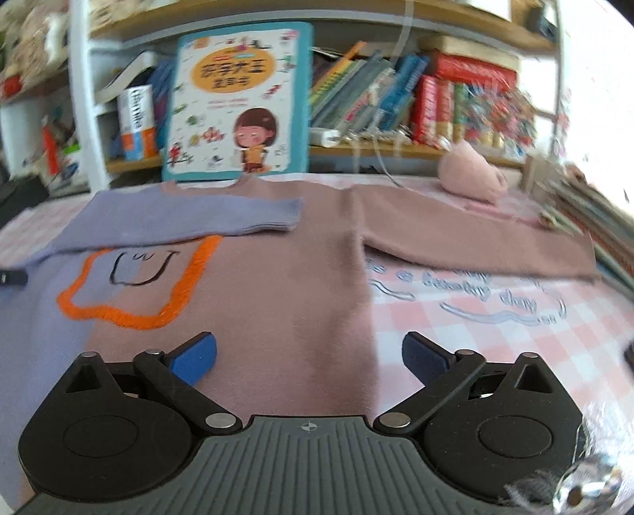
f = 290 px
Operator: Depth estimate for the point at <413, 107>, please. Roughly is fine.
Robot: around 482 mm
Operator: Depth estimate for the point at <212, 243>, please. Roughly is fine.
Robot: around 251 mm
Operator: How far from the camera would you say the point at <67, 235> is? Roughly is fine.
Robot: around 284 mm
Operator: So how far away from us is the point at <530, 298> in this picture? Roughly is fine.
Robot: around 197 mm
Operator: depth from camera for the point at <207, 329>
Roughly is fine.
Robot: around 172 mm
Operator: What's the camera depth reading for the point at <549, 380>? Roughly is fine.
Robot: around 59 mm
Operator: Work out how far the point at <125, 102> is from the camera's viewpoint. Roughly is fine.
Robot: around 401 mm
